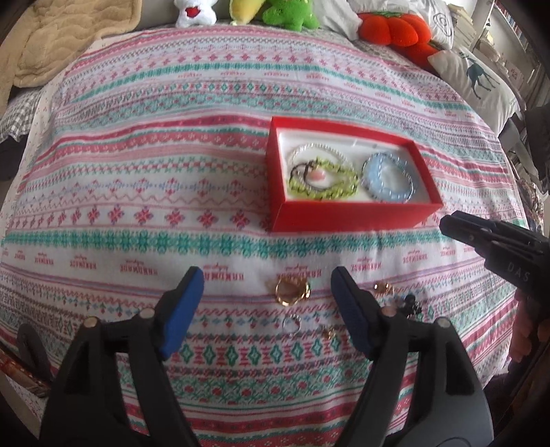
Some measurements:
Give me the depth of the spot at (210, 216). about 6.8 inches
From the camera, how far is the spot at (389, 330)? about 2.4 inches
What's the z-distance of the spot at (243, 181) from the camera? about 7.6 inches
What's the z-distance of the spot at (192, 361) from the camera? about 4.9 inches
At what distance from the camera does the spot at (156, 232) appear? about 6.0 inches
Determine the distance from the spot at (261, 172) to the spot at (243, 181). about 1.0 inches
